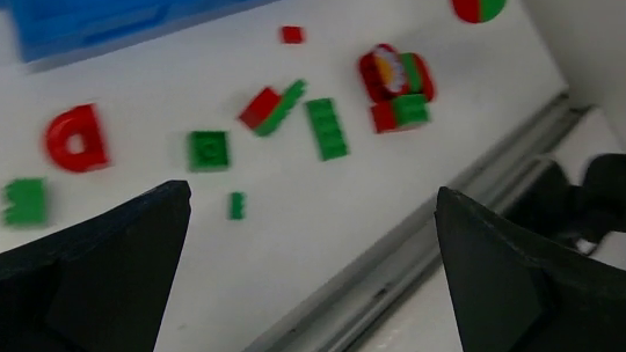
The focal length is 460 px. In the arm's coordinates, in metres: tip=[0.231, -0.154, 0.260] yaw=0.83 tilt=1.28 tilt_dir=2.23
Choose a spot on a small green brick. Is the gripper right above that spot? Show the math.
Small green brick: at (24, 195)
Going straight down, the gripper lands at: (164, 260)
Error right in the image: about -0.100 m
Error up in the image: about 0.033 m
Image right, in the arm's axes = (cos(yaw), sin(yaw)) = (cos(0.83), sin(0.83)) = (0.675, 0.738)
Image up, in the arm's axes = (-sin(yaw), cos(yaw)) = (-0.738, 0.675)
Move = error right * image right + error up * image up = -0.100 * (0.675, 0.738) + 0.033 * (-0.738, 0.675) = (-0.092, -0.052) m
Goal = tip + move = (0.231, -0.154) + (-0.092, -0.052) = (0.139, -0.206) m
Length of the move = sqrt((-0.092)^2 + (-0.052)^2) = 0.106 m
Lined up (within 0.02 m)? 0.106 >= 0.02, so no
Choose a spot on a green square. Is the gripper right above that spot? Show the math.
Green square: at (208, 145)
Going straight down, the gripper lands at: (164, 260)
Error right in the image: about 0.021 m
Error up in the image: about 0.095 m
Image right, in the arm's axes = (cos(yaw), sin(yaw)) = (cos(0.83), sin(0.83)) = (0.675, 0.738)
Image up, in the arm's axes = (-sin(yaw), cos(yaw)) = (-0.738, 0.675)
Move = error right * image right + error up * image up = 0.021 * (0.675, 0.738) + 0.095 * (-0.738, 0.675) = (-0.056, 0.080) m
Goal = tip + move = (0.231, -0.154) + (-0.056, 0.080) = (0.175, -0.074) m
Length of the move = sqrt((-0.056)^2 + 0.080^2) = 0.098 m
Lined up (within 0.02 m)? 0.098 >= 0.02, so no
